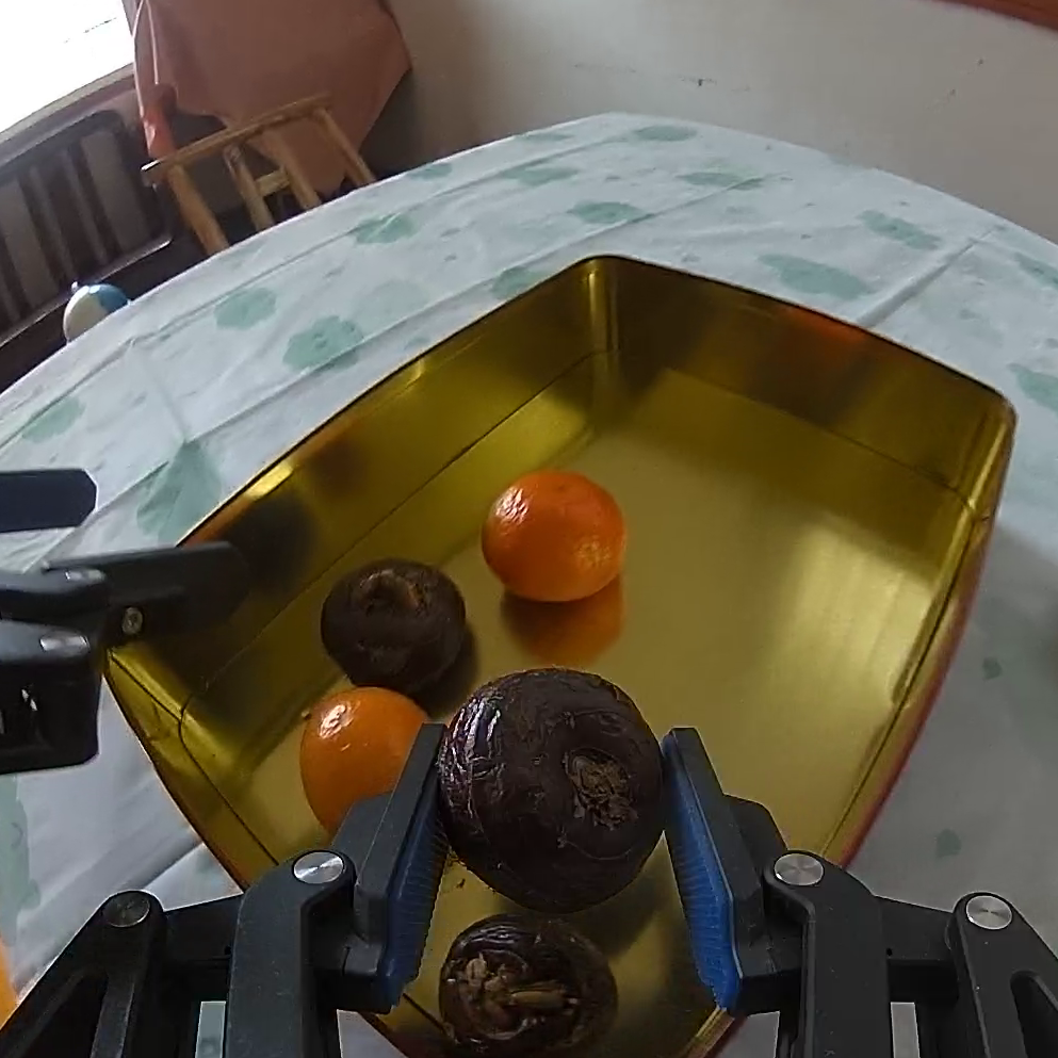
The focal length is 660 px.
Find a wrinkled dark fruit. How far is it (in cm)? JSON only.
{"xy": [549, 757], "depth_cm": 9.9}
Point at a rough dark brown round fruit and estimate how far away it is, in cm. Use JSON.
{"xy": [394, 627], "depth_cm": 16.8}
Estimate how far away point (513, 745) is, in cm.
9.9
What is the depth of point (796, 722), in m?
0.166
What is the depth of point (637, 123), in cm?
57.5
